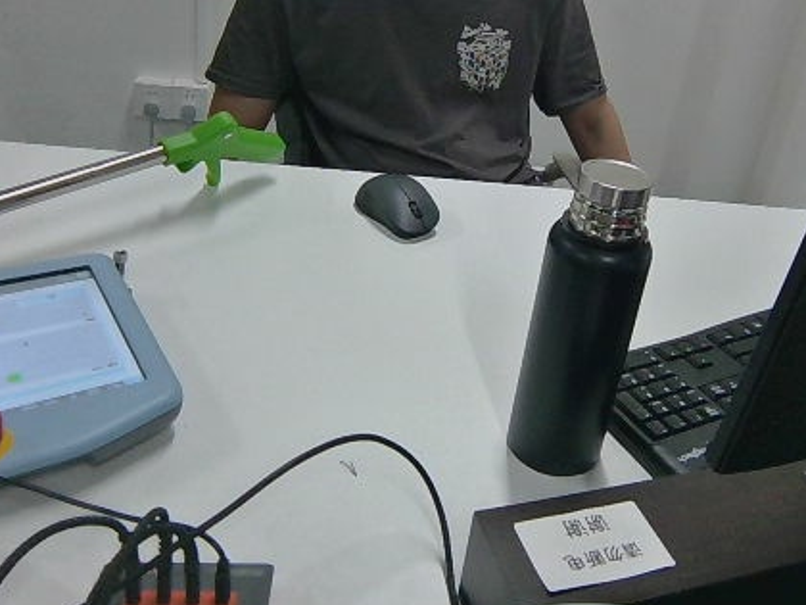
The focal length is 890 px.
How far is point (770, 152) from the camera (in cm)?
214.7
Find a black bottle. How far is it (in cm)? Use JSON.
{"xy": [597, 252], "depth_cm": 56.3}
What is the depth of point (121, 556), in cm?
42.2
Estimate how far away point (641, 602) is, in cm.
46.8
